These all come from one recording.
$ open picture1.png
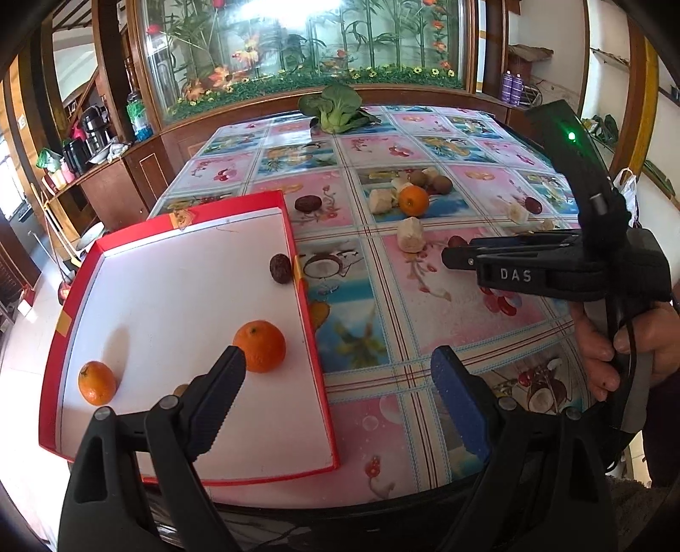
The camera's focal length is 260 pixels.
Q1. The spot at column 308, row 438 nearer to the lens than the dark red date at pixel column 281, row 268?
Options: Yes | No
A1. Yes

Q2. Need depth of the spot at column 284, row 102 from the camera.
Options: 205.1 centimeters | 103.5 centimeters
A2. 103.5 centimeters

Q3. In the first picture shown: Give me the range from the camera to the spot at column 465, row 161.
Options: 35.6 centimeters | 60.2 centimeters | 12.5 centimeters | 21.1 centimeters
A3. 35.6 centimeters

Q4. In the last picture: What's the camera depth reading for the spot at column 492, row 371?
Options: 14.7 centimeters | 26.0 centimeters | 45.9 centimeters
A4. 14.7 centimeters

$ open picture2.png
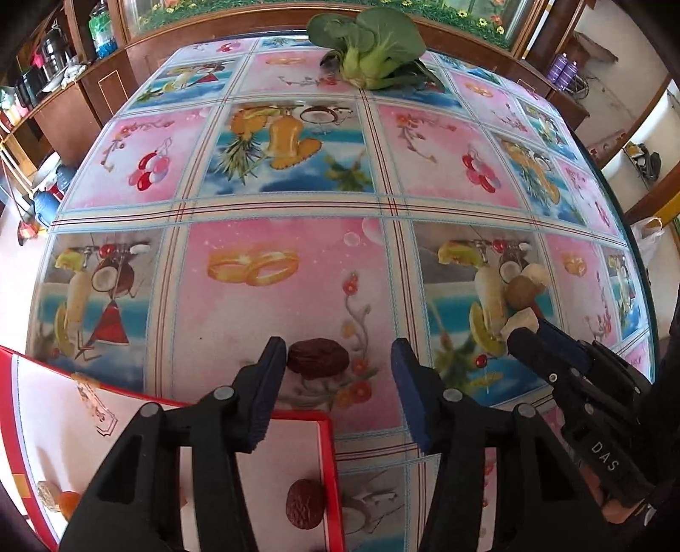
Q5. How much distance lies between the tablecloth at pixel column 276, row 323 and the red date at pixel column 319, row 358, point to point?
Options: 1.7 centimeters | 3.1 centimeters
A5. 3.1 centimeters

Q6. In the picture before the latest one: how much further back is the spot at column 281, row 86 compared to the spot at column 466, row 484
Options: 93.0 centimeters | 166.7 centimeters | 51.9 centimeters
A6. 93.0 centimeters

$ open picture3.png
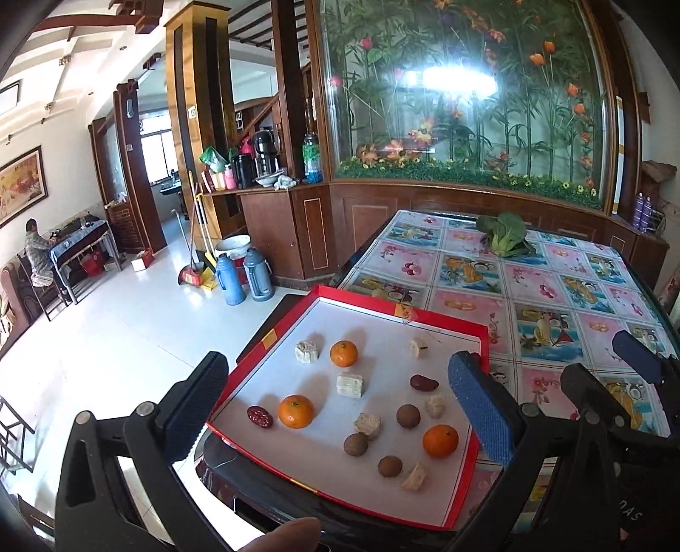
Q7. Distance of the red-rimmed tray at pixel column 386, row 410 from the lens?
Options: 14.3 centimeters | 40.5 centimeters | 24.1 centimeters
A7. 24.1 centimeters

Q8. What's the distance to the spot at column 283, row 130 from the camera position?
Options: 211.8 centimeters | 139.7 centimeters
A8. 139.7 centimeters

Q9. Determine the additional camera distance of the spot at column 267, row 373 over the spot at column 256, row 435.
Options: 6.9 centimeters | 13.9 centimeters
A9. 6.9 centimeters

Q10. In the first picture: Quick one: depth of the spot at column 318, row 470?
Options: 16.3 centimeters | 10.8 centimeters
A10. 10.8 centimeters

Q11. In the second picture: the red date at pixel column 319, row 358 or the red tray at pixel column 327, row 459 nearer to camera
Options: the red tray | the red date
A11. the red tray

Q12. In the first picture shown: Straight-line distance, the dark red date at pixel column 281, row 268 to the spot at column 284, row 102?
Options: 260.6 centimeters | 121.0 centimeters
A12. 121.0 centimeters

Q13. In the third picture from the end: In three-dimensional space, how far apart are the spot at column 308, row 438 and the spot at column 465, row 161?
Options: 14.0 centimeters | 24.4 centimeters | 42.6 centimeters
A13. 42.6 centimeters

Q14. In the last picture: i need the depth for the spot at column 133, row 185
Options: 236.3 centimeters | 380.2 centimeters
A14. 236.3 centimeters

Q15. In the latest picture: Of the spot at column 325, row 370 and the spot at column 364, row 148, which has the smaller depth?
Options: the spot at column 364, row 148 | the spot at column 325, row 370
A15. the spot at column 325, row 370

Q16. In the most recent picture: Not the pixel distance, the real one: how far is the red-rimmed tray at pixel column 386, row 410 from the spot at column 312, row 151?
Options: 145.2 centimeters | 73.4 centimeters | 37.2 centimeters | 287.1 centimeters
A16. 145.2 centimeters

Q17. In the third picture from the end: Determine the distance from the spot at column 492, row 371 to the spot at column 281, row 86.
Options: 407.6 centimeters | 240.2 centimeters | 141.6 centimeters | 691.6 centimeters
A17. 141.6 centimeters

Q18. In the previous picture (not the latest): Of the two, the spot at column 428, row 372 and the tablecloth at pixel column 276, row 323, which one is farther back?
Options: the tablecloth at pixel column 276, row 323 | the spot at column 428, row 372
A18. the tablecloth at pixel column 276, row 323

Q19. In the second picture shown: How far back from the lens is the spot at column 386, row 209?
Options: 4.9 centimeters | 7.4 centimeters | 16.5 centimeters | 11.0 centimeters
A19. 16.5 centimeters

